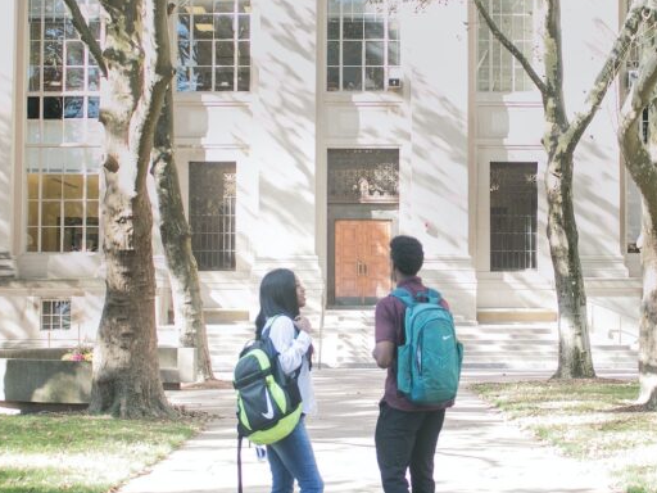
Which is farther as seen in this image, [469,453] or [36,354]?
[36,354]

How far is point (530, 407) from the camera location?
16072mm

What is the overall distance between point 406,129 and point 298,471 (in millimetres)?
24277

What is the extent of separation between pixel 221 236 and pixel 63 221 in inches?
157

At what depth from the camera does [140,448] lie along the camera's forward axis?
39.4 ft

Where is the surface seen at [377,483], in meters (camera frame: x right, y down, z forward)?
(0.41, 1.96, 10.06)

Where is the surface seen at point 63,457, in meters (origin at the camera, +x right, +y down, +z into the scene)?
(-2.41, 1.92, 11.17)

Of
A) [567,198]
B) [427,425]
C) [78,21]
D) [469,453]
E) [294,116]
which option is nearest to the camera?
[427,425]

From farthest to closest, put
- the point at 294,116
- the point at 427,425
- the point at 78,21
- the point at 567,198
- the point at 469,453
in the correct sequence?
the point at 294,116 > the point at 567,198 > the point at 78,21 > the point at 469,453 > the point at 427,425

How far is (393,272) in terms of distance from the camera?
267 inches

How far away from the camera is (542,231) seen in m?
30.2

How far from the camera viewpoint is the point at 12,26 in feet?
99.0

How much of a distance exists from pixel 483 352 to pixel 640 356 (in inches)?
484

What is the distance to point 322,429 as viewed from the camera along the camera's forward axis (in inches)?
561

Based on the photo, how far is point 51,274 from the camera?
99.2ft

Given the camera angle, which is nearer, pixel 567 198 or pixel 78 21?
pixel 78 21

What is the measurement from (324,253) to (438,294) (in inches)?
942

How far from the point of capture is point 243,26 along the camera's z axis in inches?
1203

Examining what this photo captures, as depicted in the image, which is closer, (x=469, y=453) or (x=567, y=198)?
(x=469, y=453)

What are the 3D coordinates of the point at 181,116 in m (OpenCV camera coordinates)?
(-3.63, -3.23, 30.29)

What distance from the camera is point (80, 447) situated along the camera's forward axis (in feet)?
39.1

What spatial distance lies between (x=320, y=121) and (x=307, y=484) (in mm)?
24330

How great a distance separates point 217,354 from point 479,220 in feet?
25.3
